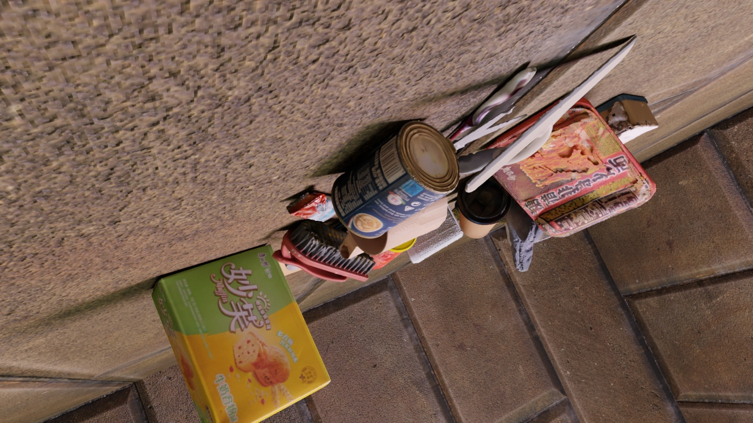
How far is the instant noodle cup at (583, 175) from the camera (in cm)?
73.1
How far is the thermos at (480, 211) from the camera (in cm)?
96.6
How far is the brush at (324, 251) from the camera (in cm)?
73.8
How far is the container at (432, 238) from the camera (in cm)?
107.2
